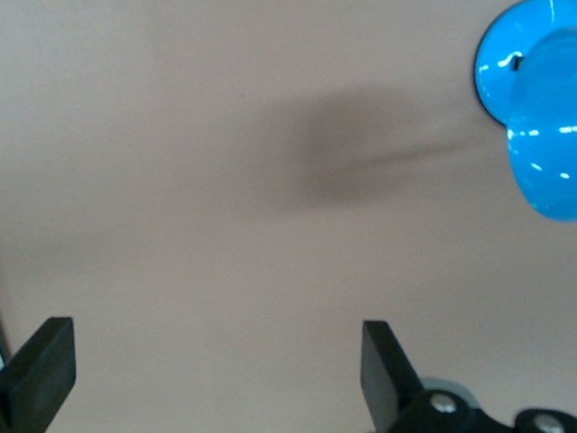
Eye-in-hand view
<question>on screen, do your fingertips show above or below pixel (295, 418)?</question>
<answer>Above</answer>
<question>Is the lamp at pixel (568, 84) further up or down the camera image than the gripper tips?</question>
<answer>Up</answer>
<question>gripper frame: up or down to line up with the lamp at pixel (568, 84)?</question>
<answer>Up</answer>
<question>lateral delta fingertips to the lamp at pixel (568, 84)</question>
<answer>19.4 centimeters right</answer>
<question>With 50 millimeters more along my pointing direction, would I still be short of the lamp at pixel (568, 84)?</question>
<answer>Yes</answer>
